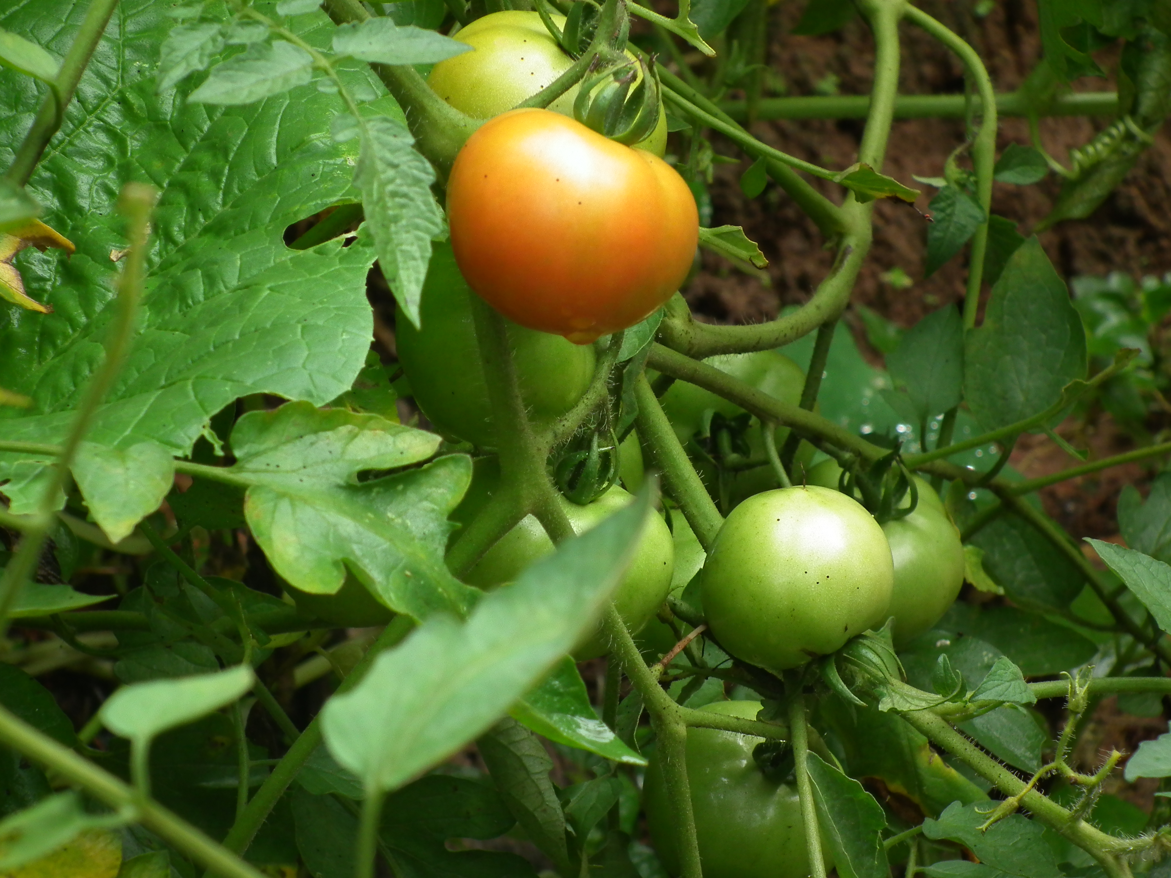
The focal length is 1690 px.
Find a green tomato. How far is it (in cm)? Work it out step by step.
Pixel: (512, 69)
Endpoints: (439, 62), (664, 114)
Size in pixels = sqrt((664 - 439)^2 + (114 - 62)^2) = 231 px
Real size ≈ 7.2 cm
Depth = focal length * real size / size in pixels = 1690 * 7.2 / 231 = 52.7 cm
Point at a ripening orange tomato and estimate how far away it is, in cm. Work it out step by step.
Pixel: (567, 224)
Endpoints: (452, 170), (681, 278)
Size in pixels = sqrt((681 - 452)^2 + (278 - 170)^2) = 253 px
Real size ≈ 6.9 cm
Depth = focal length * real size / size in pixels = 1690 * 6.9 / 253 = 46.1 cm
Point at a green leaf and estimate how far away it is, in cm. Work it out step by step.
Pixel: (475, 659)
Endpoints: (342, 764), (649, 505)
Size in pixels = sqrt((649 - 342)^2 + (764 - 505)^2) = 402 px
Real size ≈ 7.9 cm
Depth = focal length * real size / size in pixels = 1690 * 7.9 / 402 = 33.2 cm
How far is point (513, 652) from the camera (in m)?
0.327
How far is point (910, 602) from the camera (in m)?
0.652
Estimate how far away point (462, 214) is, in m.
0.462
